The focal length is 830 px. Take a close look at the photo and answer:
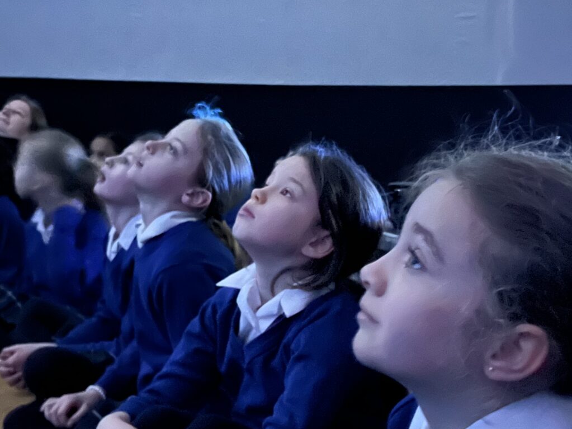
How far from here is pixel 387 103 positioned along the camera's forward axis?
3.57 meters

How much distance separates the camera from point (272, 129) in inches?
147

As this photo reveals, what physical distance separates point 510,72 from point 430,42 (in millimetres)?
355

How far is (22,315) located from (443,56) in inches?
78.1

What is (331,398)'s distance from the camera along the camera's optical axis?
47.4 inches

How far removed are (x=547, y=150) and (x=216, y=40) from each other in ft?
9.53

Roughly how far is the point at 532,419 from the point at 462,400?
7 cm

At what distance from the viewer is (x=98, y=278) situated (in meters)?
2.72

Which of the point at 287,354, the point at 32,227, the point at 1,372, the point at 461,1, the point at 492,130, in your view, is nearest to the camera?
the point at 492,130

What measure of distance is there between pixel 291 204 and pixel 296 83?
241cm

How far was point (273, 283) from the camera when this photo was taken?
1369 mm

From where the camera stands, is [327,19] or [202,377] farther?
[327,19]

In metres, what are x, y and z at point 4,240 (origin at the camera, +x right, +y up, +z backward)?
(-1.01, -0.09, -2.95)

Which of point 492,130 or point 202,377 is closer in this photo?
point 492,130

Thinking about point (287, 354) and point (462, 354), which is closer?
point (462, 354)

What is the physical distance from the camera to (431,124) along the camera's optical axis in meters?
3.52

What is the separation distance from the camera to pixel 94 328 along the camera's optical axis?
220 centimetres

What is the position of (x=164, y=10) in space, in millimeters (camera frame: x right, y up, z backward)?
(-562, 945, -3827)

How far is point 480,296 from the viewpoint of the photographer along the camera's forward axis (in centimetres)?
79

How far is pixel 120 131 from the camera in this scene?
3916mm

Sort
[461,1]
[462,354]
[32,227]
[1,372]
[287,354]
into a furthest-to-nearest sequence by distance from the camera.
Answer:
[461,1] > [32,227] > [1,372] > [287,354] > [462,354]

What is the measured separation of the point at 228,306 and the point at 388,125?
7.49 feet

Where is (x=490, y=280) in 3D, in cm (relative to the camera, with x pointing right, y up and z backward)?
(19, -6, -79)
